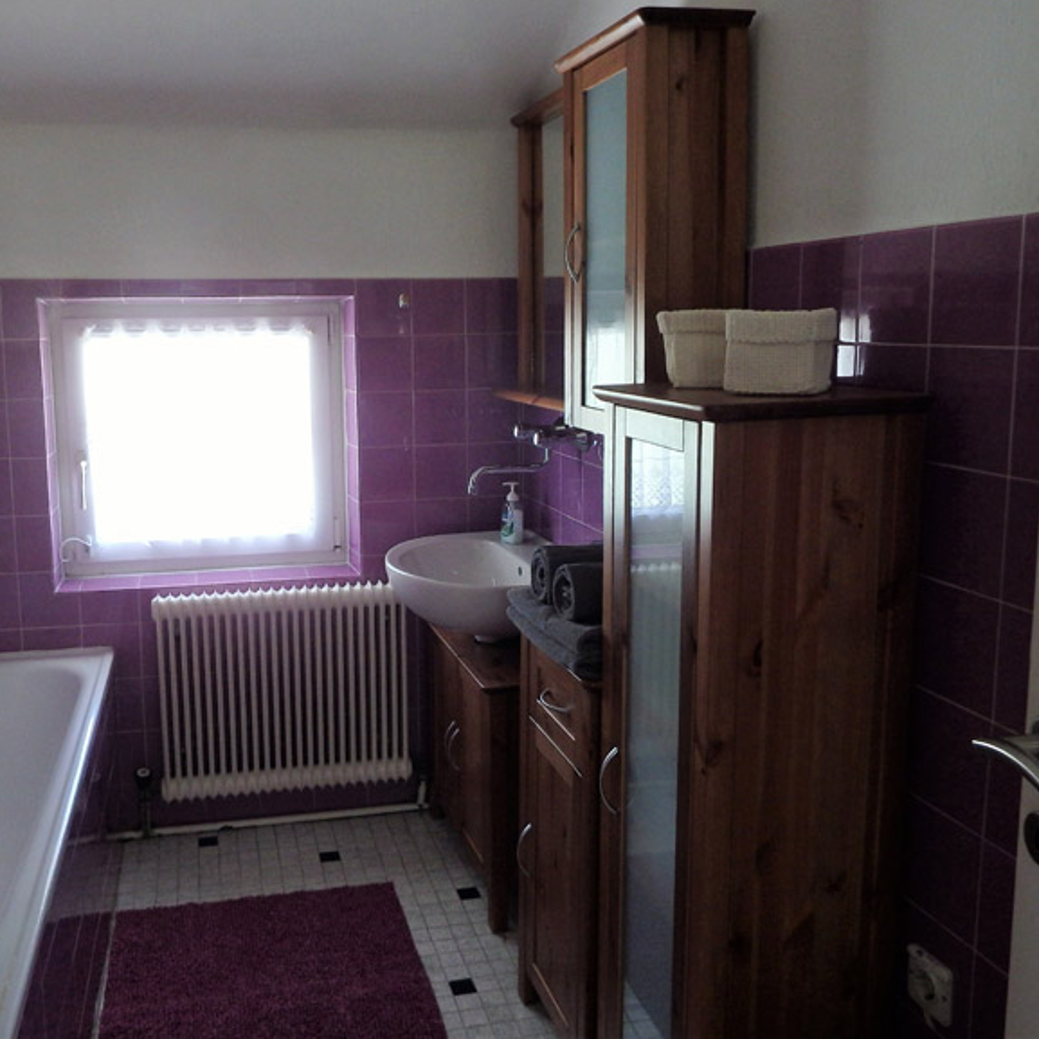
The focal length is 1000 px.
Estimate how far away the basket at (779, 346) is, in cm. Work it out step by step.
Edge pixels: (724, 352), (835, 352)
Actual span: about 15.8 cm
Span in the image = 835 - 724 = 111 px
Distance = focal length * actual span / span in the image = 1000 * 15.8 / 111 = 142.3 cm
